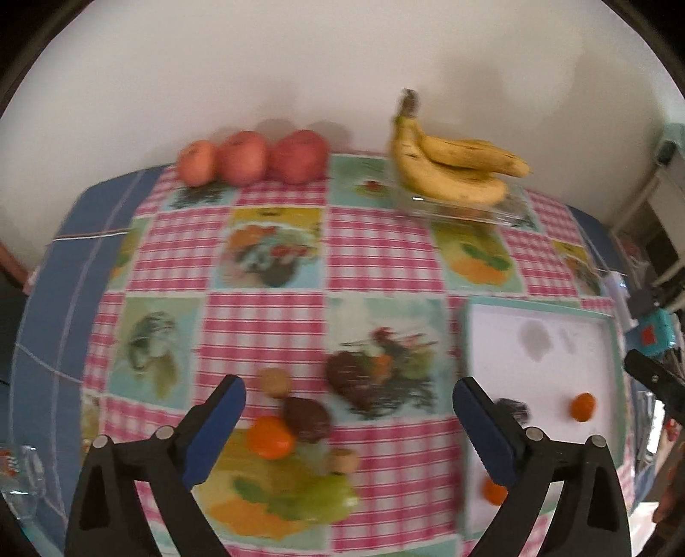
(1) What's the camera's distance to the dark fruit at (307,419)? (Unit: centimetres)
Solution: 18.0 centimeters
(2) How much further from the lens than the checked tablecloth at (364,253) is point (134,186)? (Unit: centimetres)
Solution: 4.2 centimeters
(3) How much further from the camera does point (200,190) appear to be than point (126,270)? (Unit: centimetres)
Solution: 6.8 centimeters
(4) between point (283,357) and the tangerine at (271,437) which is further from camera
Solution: point (283,357)
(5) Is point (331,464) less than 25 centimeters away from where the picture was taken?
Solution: yes
